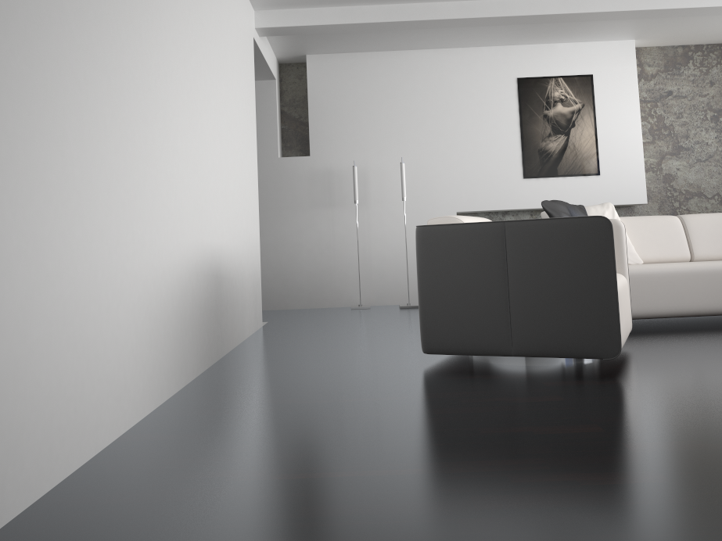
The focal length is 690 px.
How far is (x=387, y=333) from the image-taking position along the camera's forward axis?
15.0 ft

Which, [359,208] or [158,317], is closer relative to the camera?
[158,317]

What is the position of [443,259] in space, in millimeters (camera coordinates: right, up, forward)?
(387, 52, 3264)

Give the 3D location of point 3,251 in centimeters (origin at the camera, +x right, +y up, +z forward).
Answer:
(-80, 4, 153)

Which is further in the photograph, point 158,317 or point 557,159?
point 557,159

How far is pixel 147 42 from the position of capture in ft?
8.44

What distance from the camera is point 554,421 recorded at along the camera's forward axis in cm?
222

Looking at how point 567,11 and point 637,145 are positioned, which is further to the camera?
point 637,145

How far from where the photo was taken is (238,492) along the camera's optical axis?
1698 millimetres

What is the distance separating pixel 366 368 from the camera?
10.8 ft

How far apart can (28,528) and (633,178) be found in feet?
20.7

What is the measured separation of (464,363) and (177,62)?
6.31 feet

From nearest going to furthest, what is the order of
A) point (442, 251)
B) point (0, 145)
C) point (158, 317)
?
point (0, 145)
point (158, 317)
point (442, 251)

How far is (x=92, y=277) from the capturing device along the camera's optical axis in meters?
2.04

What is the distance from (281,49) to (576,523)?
18.9 feet

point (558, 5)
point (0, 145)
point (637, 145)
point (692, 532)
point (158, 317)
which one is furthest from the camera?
point (637, 145)

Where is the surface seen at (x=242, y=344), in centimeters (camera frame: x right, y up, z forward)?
(-73, -45, 434)

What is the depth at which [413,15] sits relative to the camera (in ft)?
17.5

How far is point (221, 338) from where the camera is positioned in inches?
151

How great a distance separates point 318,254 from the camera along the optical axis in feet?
22.0

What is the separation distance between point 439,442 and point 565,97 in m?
5.40

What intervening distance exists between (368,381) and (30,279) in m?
1.63

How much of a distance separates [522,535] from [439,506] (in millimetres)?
217
